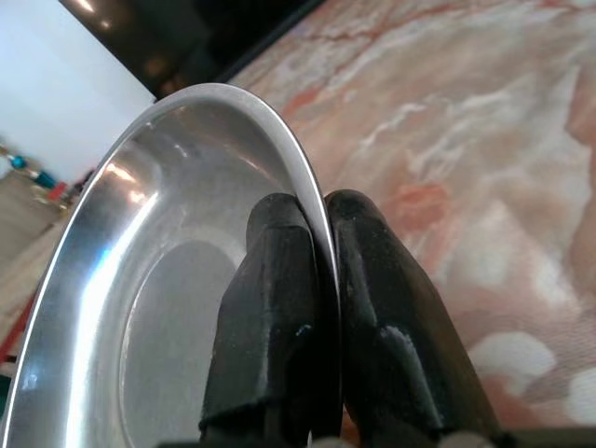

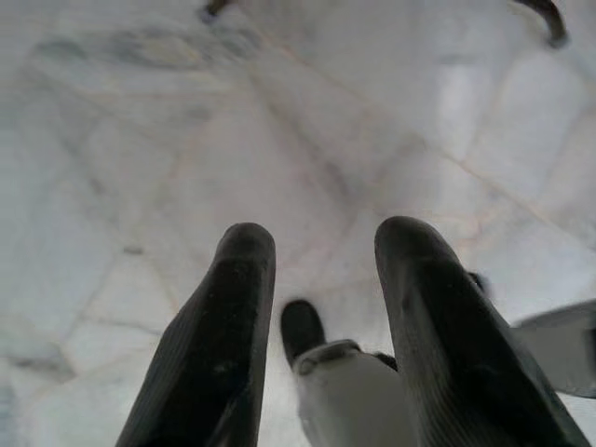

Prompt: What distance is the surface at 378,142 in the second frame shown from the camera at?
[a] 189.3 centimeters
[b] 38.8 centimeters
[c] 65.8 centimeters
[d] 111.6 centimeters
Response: [c]

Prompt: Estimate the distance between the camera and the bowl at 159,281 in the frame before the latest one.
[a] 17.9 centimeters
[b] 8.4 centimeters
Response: [a]

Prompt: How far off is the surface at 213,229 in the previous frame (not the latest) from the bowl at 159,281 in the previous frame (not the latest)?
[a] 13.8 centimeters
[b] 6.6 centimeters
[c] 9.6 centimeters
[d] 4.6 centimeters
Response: [d]

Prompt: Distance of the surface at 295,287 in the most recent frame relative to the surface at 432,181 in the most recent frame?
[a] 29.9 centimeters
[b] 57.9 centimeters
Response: [a]

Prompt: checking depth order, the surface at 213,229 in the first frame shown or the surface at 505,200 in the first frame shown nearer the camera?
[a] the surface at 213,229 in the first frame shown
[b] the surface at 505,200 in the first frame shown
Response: [a]

